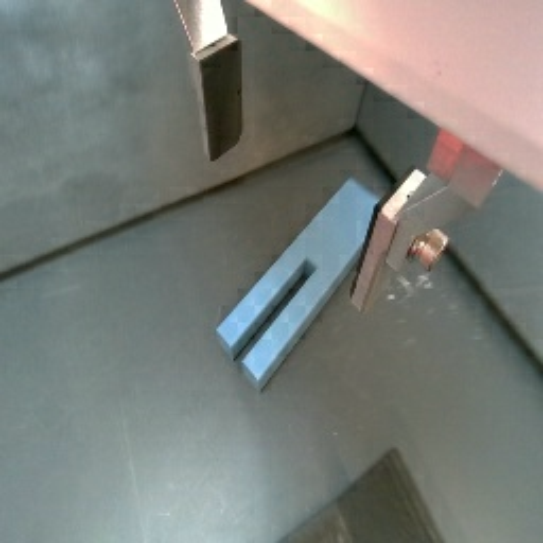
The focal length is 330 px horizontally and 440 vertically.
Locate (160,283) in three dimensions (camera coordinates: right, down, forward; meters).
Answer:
(-0.080, 0.005, 0.254)

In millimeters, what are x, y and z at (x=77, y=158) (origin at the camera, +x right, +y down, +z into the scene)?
(-147, -68, 258)

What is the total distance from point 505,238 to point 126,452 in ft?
0.89

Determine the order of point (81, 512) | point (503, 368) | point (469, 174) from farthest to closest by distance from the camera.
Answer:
point (503, 368) → point (81, 512) → point (469, 174)

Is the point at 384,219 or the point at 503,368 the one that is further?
the point at 503,368

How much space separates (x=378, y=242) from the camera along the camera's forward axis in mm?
110

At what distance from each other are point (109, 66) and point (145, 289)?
0.13m

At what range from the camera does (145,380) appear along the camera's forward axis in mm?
219

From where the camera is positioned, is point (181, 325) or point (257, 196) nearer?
point (181, 325)

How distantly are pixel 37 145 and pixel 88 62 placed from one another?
6.1 cm

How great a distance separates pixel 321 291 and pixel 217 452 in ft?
0.34

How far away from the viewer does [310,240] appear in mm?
250

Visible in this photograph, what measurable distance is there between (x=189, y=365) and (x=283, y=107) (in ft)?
0.62

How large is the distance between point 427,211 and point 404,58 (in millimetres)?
41

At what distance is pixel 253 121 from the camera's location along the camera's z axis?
29.3 centimetres

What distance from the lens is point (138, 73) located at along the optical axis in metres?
0.26

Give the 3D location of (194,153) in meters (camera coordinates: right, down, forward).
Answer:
(-0.060, -0.076, 0.282)

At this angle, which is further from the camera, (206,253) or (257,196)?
(257,196)

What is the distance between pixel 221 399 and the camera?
212 millimetres

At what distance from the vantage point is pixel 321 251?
0.24 metres

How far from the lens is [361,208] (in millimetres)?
264

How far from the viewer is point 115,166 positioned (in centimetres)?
26.6

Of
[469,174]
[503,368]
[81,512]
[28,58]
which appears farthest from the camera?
[28,58]
